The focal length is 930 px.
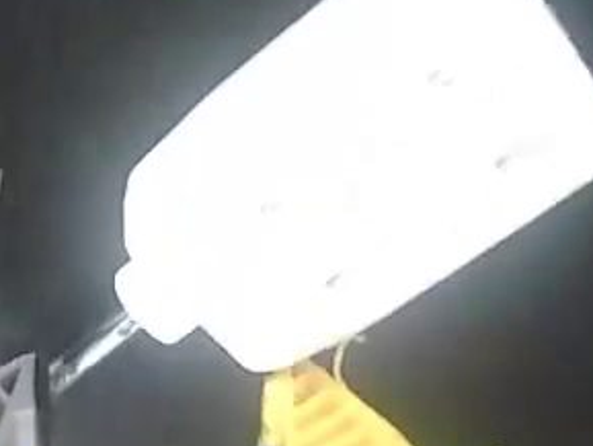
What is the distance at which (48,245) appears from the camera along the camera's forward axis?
126mm

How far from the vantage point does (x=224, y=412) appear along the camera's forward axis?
14.0cm

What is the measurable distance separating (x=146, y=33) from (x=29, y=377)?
1.83 inches

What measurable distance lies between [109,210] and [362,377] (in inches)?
1.80

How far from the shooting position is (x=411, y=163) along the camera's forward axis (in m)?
0.097

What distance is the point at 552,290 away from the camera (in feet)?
0.464

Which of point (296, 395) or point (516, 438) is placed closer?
point (296, 395)

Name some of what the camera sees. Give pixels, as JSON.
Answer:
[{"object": "white socket block", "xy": [368, 196]}]

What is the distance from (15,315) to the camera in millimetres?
129

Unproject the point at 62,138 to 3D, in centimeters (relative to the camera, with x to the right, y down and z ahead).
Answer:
(-3.1, -1.1, 12.1)

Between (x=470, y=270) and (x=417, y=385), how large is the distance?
0.064 feet

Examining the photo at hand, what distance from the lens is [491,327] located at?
0.142 m

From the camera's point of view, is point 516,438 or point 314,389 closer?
point 314,389

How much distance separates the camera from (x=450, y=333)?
142 mm

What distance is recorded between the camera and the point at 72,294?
5.10 inches

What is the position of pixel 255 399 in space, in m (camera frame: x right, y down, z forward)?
(-0.006, 0.026, 0.140)

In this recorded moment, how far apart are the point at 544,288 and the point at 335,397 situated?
0.129ft

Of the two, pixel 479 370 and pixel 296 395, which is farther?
pixel 479 370
